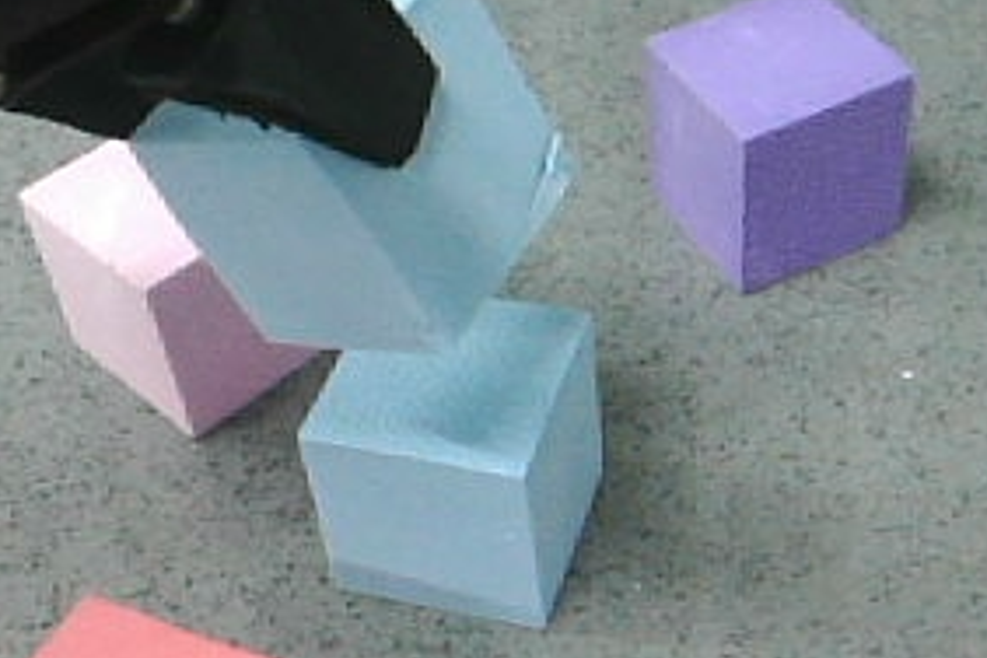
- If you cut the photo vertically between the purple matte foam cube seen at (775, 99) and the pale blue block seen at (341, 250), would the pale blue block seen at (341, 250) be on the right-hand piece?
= no
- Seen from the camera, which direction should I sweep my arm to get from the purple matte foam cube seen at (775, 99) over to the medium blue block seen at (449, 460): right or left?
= left
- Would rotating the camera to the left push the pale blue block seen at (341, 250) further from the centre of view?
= no
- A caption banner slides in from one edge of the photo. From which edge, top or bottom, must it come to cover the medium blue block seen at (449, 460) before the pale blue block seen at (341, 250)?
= bottom
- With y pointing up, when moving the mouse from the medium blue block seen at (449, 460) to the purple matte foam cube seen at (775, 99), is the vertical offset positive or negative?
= positive
